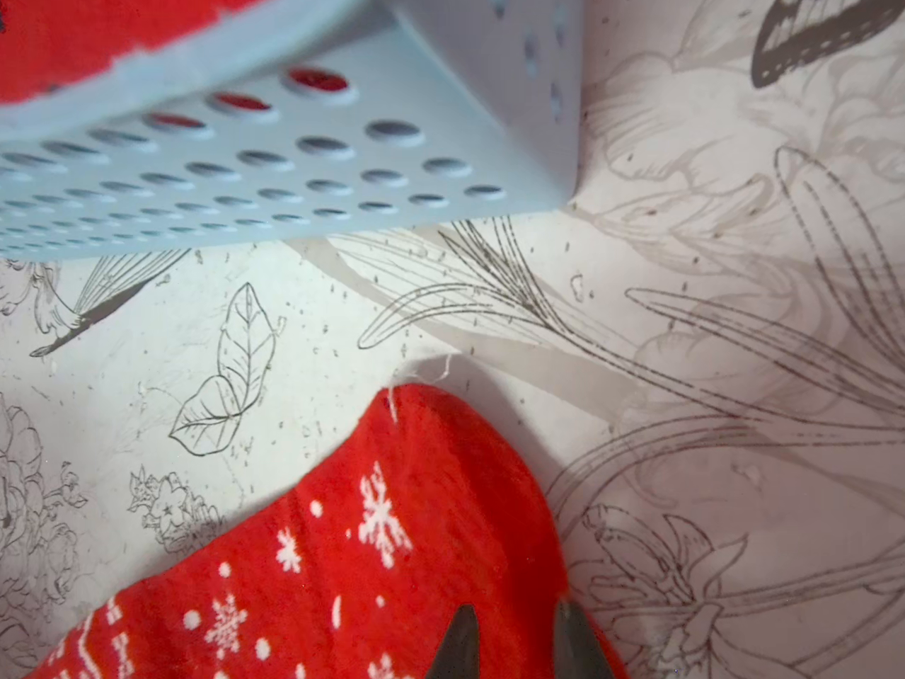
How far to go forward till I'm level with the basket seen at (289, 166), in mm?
I'd say 36 mm.
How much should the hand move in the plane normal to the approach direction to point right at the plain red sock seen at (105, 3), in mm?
The gripper should go 118 mm left and 112 mm up.
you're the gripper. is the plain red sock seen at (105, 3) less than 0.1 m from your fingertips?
nope
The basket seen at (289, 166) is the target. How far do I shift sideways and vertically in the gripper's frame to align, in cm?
To center the basket seen at (289, 166) on the tool axis, the gripper moves 4.4 cm left and 7.8 cm up.
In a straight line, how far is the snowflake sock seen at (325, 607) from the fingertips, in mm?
66 mm, roughly.
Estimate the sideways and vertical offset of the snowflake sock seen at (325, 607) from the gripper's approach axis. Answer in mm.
To line the gripper up with the snowflake sock seen at (325, 607) in its own frame, it should move 53 mm left and 28 mm down.
